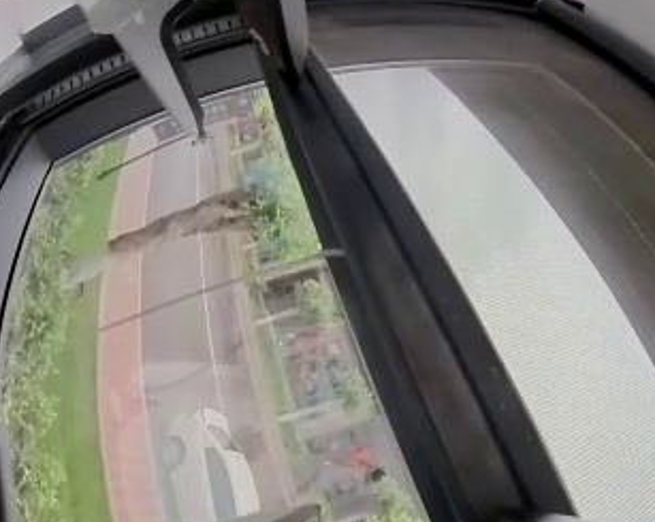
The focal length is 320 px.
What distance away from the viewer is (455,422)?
82 mm

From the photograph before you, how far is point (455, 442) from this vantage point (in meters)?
0.079

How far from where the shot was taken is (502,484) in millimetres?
66

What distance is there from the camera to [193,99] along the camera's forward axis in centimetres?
20.9

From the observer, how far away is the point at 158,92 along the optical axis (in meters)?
0.197

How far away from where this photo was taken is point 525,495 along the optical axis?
2.40 inches

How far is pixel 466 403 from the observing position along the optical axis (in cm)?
8.3

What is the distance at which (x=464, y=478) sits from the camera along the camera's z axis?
73mm

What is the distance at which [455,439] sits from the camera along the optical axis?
3.12 inches
